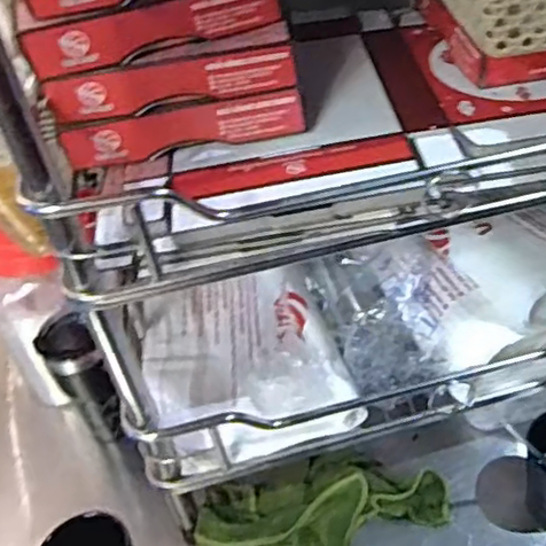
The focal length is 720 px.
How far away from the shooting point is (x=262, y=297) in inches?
34.07

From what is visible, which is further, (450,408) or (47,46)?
(450,408)

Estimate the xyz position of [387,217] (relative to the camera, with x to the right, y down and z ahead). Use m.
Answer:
(0.090, -0.044, 0.556)

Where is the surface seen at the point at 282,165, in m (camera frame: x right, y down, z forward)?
(0.009, -0.089, 0.593)

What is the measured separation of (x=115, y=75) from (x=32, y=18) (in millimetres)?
70

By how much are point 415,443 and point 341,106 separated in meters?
0.40

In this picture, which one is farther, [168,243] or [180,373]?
[180,373]

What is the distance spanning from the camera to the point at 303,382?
0.72 m

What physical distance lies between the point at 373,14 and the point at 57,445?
0.63 meters

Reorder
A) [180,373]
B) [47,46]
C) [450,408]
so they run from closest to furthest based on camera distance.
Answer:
[47,46] < [450,408] < [180,373]

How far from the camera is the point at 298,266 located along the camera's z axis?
2.648 feet

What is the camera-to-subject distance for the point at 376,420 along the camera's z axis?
28.83 inches

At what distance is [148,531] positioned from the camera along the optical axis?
0.96m

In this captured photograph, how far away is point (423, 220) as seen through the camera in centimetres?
55.0

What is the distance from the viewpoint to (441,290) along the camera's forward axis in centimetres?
73.4

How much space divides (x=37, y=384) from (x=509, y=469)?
551mm

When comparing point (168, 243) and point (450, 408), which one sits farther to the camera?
point (450, 408)

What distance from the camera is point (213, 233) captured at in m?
0.56

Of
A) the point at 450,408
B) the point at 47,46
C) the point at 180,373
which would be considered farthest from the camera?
the point at 180,373

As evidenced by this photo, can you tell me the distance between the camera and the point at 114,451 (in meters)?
0.93

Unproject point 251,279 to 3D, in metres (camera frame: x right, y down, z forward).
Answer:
(-0.022, 0.005, 0.889)

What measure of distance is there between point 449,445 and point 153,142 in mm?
471

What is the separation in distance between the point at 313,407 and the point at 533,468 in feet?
0.76
